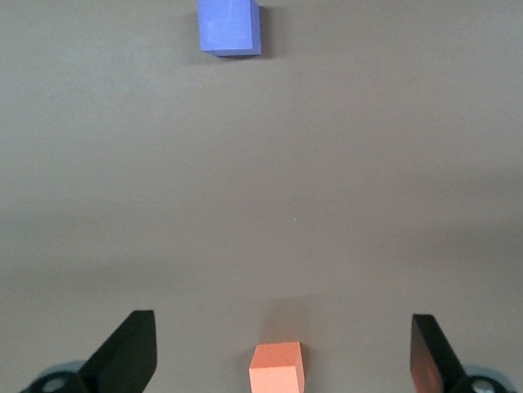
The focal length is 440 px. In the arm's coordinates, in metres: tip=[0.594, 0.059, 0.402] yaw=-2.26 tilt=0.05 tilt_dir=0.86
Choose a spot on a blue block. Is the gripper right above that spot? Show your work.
Blue block: at (229, 18)
Going straight down, the gripper lands at: (320, 173)
Error right in the picture ≈ -0.097 m
Error up in the picture ≈ 0.185 m
Picture right, in the arm's axes = (cos(yaw), sin(yaw)) = (cos(-2.26), sin(-2.26)) = (-0.636, -0.772)
Picture up, in the arm's axes = (-sin(yaw), cos(yaw)) = (0.772, -0.636)
Move = error right × picture right + error up × picture up = -0.097 × (-0.636, -0.772) + 0.185 × (0.772, -0.636) = (0.205, -0.043) m
Target = tip + move = (0.594, 0.059) + (0.205, -0.043) = (0.799, 0.016) m
Distance to move = √(0.205² + (-0.043)²) = 0.209 m
Lined up (within 0.02 m)? 0.209 ≥ 0.02, so no
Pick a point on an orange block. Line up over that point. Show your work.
Orange block: at (276, 364)
Going straight down, the gripper lands at: (320, 173)
Error right in the picture ≈ -0.059 m
Error up in the picture ≈ -0.240 m
Picture right, in the arm's axes = (cos(yaw), sin(yaw)) = (cos(-2.26), sin(-2.26)) = (-0.636, -0.772)
Picture up, in the arm's axes = (-sin(yaw), cos(yaw)) = (0.772, -0.636)
Move = error right × picture right + error up × picture up = -0.059 × (-0.636, -0.772) + (-0.240) × (0.772, -0.636) = (-0.148, 0.198) m
Target = tip + move = (0.594, 0.059) + (-0.148, 0.198) = (0.446, 0.257) m
Distance to move = √((-0.148)² + 0.198²) = 0.247 m
Lined up before moving (within 0.02 m)? 0.247 ≥ 0.02, so no
